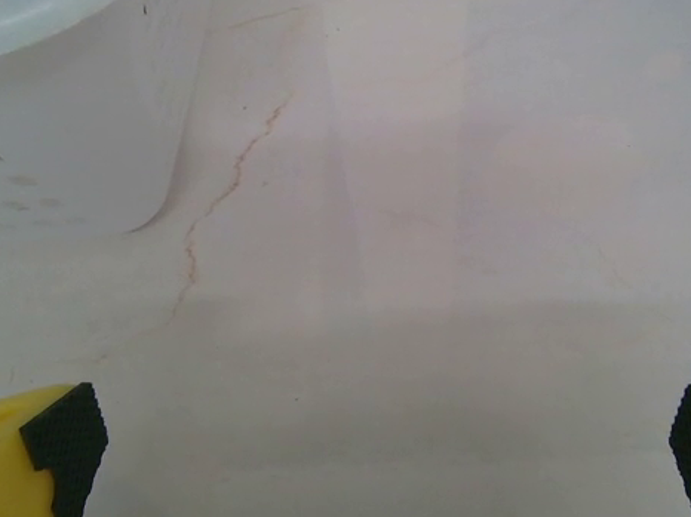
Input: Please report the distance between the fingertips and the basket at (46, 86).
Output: 0.088 m.
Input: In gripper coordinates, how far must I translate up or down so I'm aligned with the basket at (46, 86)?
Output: Up by 0.043 m.
